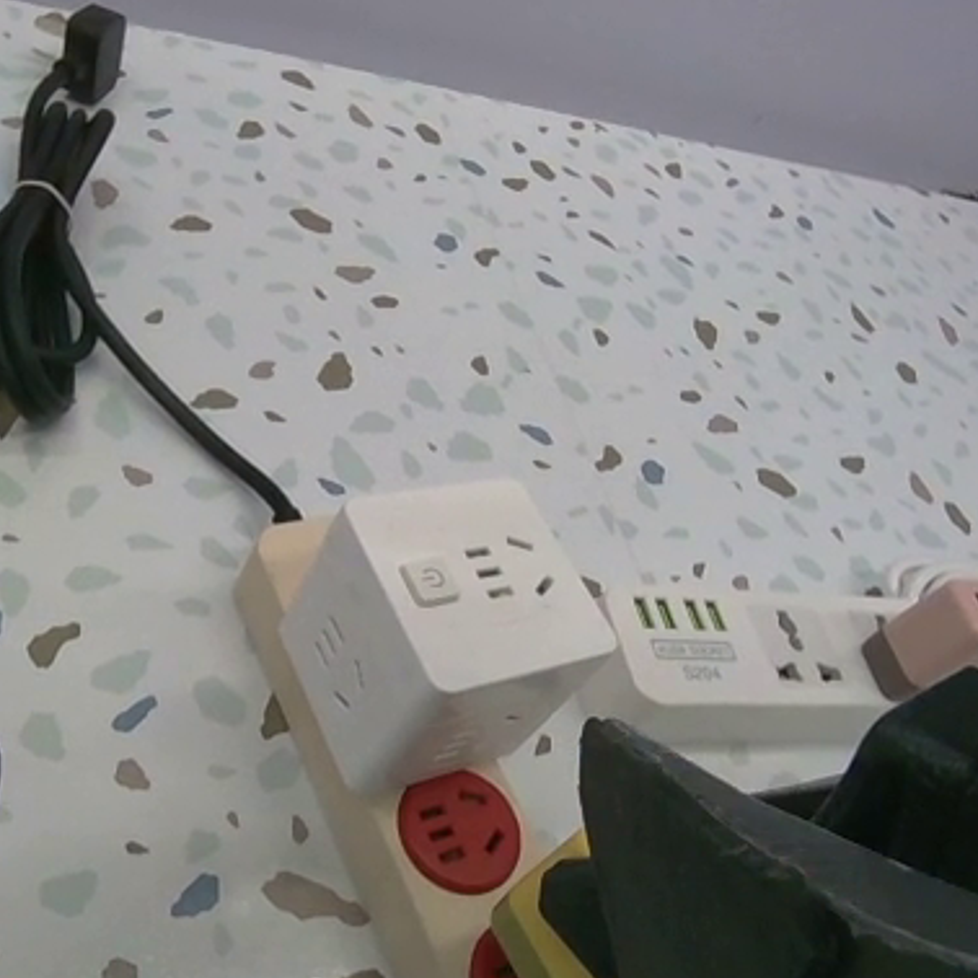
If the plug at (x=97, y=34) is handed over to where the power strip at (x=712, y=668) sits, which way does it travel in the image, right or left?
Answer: Right
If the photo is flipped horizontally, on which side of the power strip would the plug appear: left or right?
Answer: Right
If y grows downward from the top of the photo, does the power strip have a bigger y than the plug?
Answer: Yes
